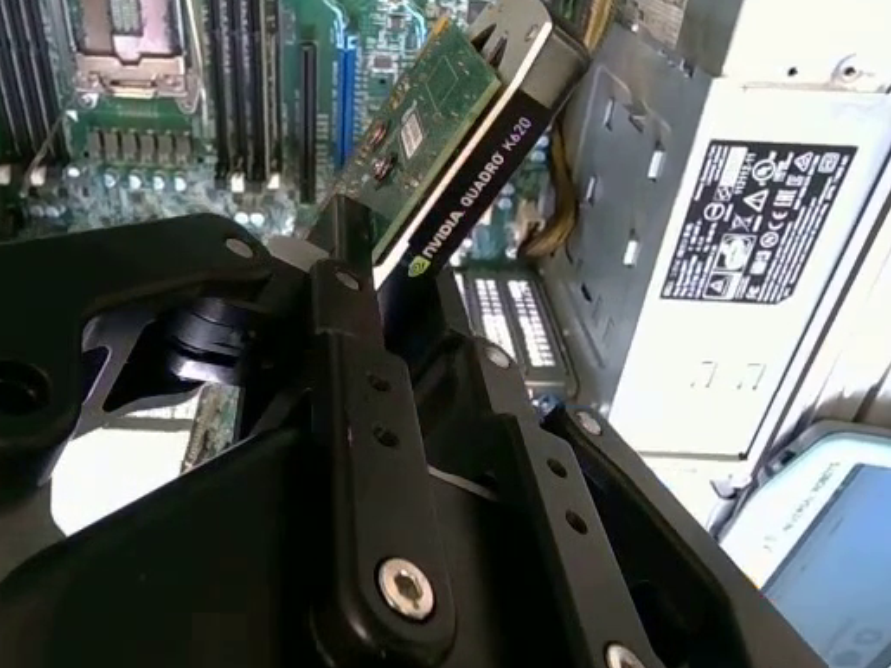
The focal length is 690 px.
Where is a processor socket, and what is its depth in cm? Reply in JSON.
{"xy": [125, 21], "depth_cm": 35.4}
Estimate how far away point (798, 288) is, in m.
0.260
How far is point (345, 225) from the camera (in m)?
0.141
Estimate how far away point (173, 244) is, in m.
0.103
